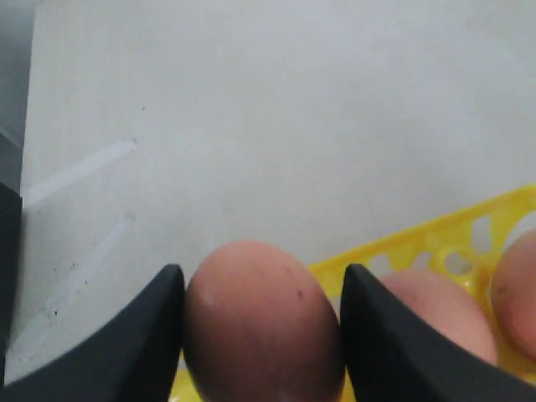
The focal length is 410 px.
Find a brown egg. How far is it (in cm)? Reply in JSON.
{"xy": [263, 334], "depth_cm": 9.3}
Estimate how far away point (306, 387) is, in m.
0.093
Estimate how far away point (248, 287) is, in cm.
9.9
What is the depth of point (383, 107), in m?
0.275
